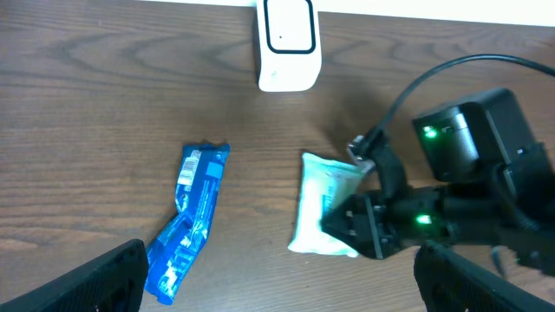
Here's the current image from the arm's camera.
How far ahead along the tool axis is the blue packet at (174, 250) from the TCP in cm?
15.8

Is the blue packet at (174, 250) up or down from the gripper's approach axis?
down

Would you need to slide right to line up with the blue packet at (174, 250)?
no

